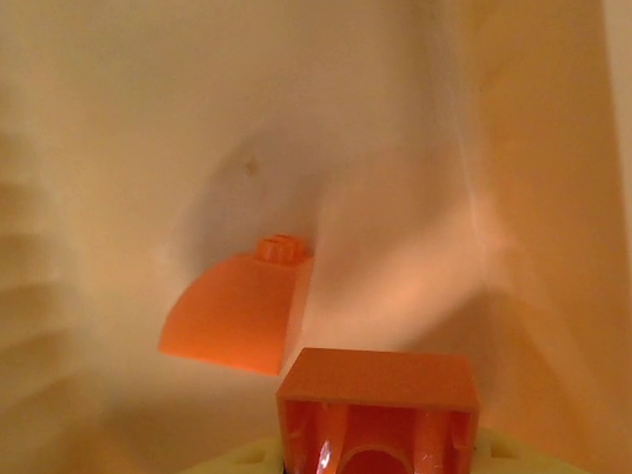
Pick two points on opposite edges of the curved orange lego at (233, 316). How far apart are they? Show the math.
Actual size ≈ 3.0 cm
Opposite edges: (223, 366), (246, 253)
Size in pixels = √((246 − 223)² + (366 − 253)²) = 115 px
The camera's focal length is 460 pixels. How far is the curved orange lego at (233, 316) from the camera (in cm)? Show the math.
Distance from the camera = focal length × actual size / size in pixels = 460 × 3.0 / 115 = 12.0 cm
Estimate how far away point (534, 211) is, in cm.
11.8
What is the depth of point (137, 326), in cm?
14.7
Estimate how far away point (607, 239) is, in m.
0.09
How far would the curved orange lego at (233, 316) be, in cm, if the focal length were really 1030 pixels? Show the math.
Distance from the camera = focal length × actual size / size in pixels = 1030 × 3.0 / 115 = 26.9 cm
